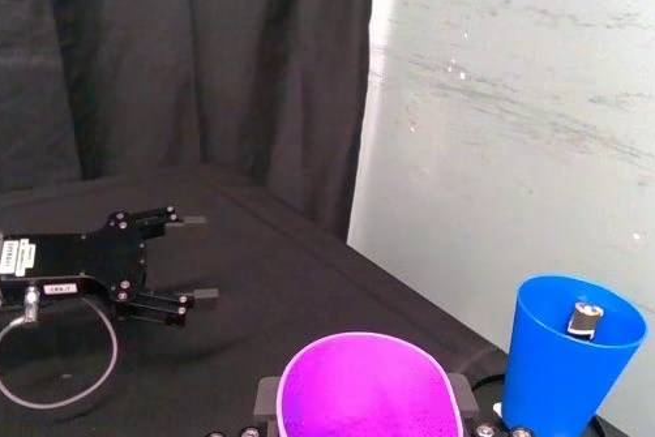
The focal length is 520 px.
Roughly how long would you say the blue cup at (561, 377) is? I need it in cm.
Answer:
9.4
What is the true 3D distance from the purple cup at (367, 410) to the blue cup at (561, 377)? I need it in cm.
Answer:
13.5
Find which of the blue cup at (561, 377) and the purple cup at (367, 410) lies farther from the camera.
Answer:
blue cup
